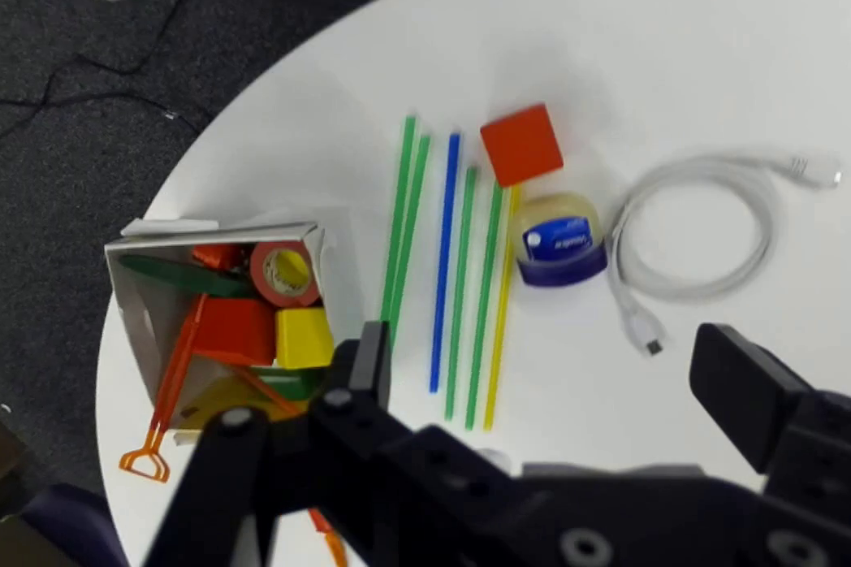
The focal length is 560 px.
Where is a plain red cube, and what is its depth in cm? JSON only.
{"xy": [520, 145], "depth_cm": 40.9}
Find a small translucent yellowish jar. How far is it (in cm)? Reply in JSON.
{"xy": [559, 240], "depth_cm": 43.3}
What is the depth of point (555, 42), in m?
0.429
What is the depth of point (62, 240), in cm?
147.2
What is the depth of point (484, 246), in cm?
49.2
